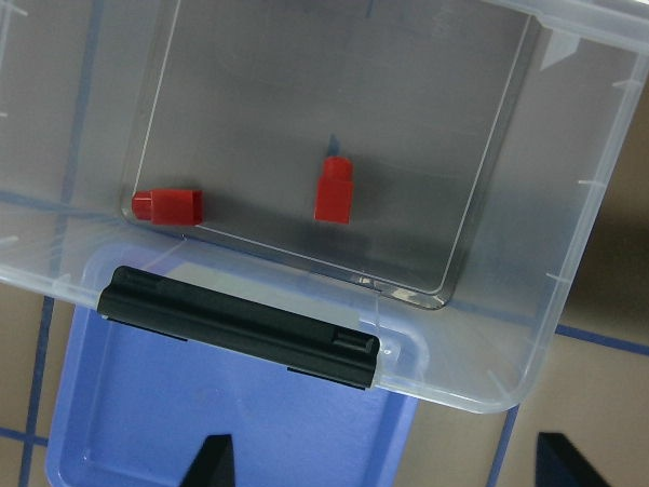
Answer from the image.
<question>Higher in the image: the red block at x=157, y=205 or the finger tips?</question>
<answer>The red block at x=157, y=205 is higher in the image.</answer>
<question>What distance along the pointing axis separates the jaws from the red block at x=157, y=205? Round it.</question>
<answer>29 centimeters in the pointing direction.</answer>
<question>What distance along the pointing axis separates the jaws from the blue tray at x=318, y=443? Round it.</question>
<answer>34 centimeters in the pointing direction.</answer>
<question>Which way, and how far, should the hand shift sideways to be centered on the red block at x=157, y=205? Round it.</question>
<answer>18 centimeters left, roughly.</answer>
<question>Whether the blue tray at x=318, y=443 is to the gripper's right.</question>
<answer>no</answer>
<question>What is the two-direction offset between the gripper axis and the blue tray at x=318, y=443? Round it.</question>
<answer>Go 4 centimeters left and 17 centimeters down.</answer>
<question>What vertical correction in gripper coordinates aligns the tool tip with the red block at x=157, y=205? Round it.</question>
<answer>The gripper should go 8 centimeters up.</answer>
